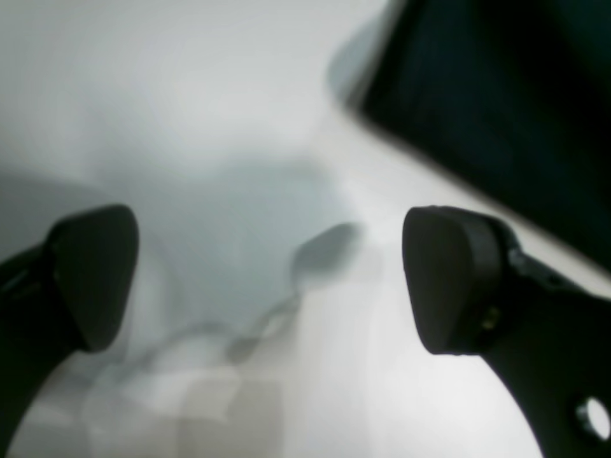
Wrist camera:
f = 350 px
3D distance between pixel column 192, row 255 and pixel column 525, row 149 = 151 millimeters
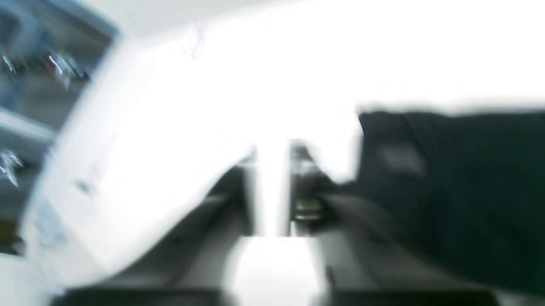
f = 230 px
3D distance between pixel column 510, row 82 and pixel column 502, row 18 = 63 millimeters
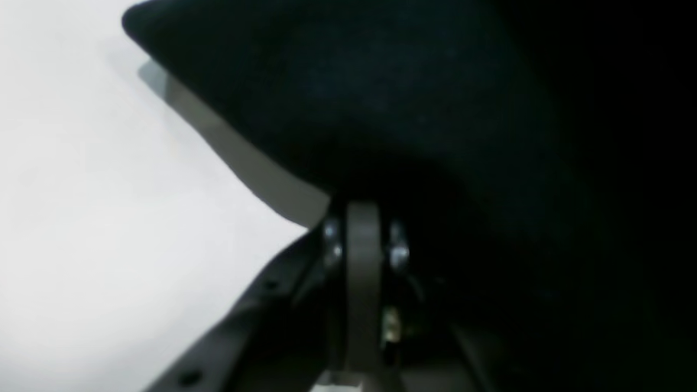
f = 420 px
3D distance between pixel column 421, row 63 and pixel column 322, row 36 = 31 millimeters
